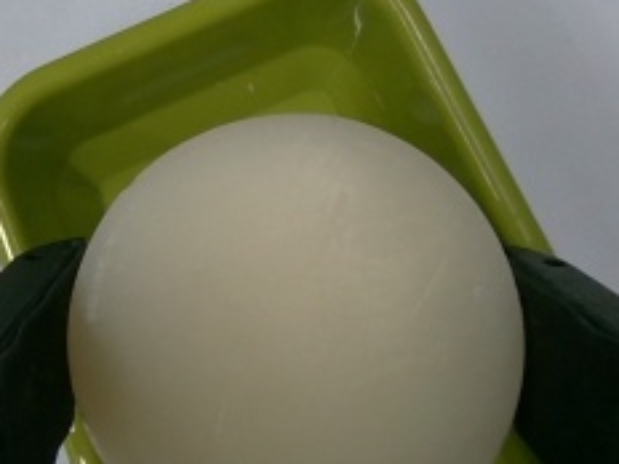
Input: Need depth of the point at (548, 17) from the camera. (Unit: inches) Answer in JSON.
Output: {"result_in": 6.1}
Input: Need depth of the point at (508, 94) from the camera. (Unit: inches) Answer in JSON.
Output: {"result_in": 5.9}
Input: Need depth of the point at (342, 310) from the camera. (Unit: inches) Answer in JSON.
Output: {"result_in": 2.8}
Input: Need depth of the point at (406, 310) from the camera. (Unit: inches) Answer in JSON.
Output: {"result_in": 2.9}
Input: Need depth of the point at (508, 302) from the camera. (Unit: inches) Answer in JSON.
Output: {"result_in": 3.3}
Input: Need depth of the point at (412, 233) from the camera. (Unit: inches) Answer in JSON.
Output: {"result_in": 3.0}
